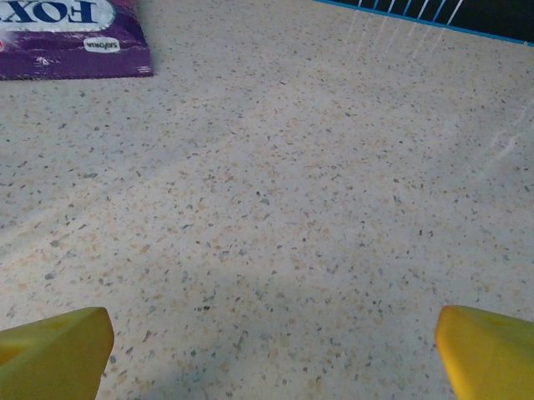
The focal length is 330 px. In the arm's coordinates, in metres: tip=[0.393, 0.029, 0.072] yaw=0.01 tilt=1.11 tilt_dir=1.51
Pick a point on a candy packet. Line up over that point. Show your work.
Candy packet: at (71, 37)
Spot straight below the gripper: (252, 366)
Error right in the picture ≈ -0.135 m
Error up in the picture ≈ 0.199 m
Picture right, in the arm's axes = (cos(yaw), sin(yaw)) = (cos(0.01), sin(0.01)) = (1.000, 0.010)
Picture up, in the arm's axes = (-sin(yaw), cos(yaw)) = (-0.010, 1.000)
Move = error right * picture right + error up * picture up = -0.135 * (1.000, 0.010) + 0.199 * (-0.010, 1.000) = (-0.137, 0.198) m
Target = tip + move = (0.393, 0.029) + (-0.137, 0.198) = (0.256, 0.227) m
Distance to move = sqrt((-0.137)^2 + 0.198^2) = 0.241 m
Lined up before the move (within 0.02 m)? 0.241 >= 0.02, so no
